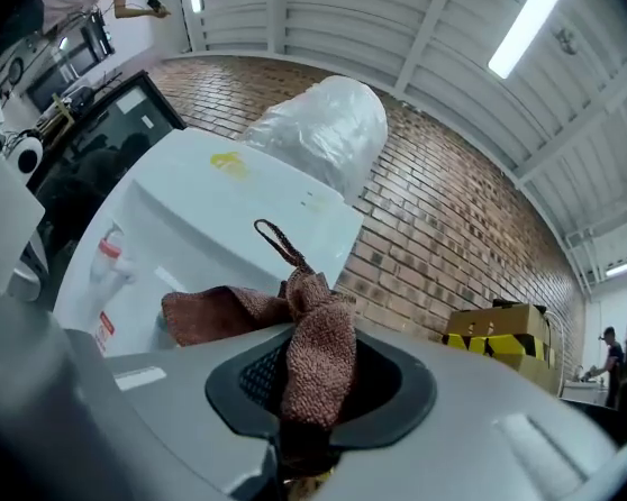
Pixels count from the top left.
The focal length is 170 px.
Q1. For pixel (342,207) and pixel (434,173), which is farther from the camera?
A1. pixel (434,173)

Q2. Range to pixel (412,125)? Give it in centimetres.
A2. 91.3

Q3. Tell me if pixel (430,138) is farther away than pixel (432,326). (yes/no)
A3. yes

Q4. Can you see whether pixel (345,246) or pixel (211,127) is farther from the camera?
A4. pixel (211,127)

